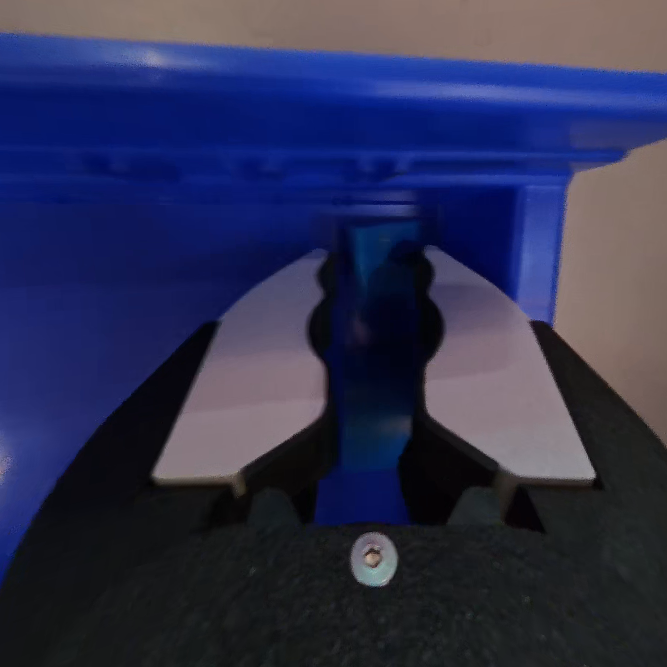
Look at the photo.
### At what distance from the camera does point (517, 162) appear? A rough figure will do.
I'd estimate 7cm.

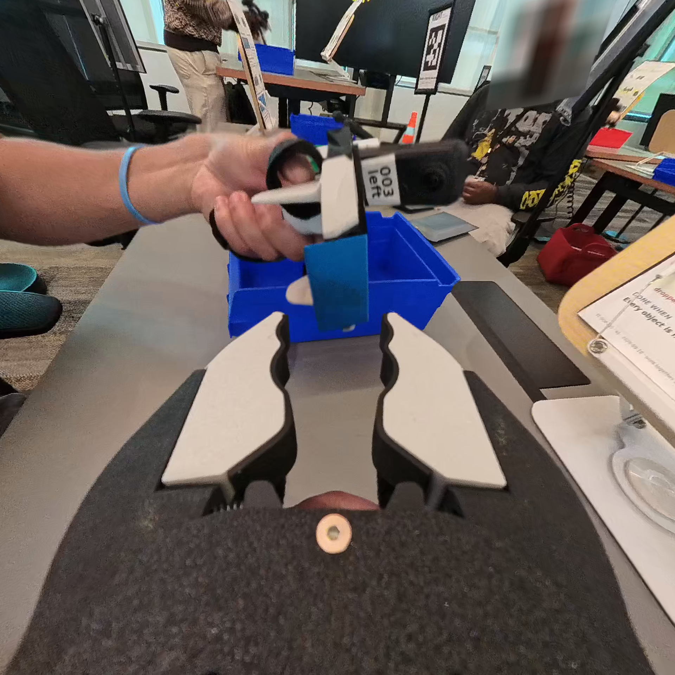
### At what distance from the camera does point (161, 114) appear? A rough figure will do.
I'd estimate 116cm.

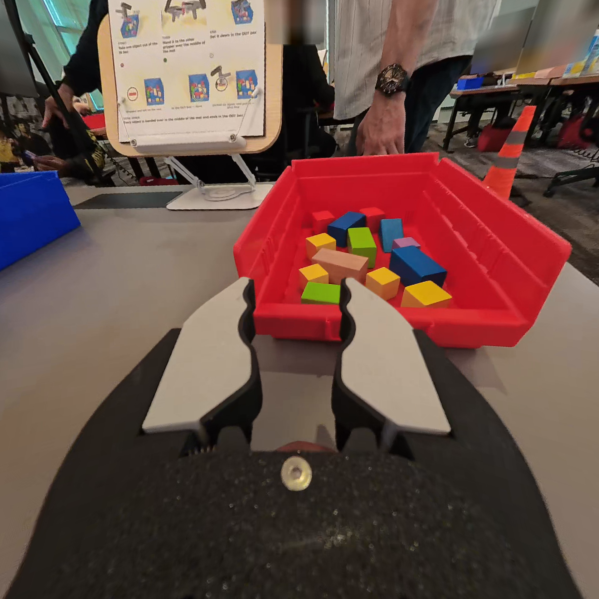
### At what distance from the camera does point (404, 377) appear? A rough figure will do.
I'd estimate 7cm.

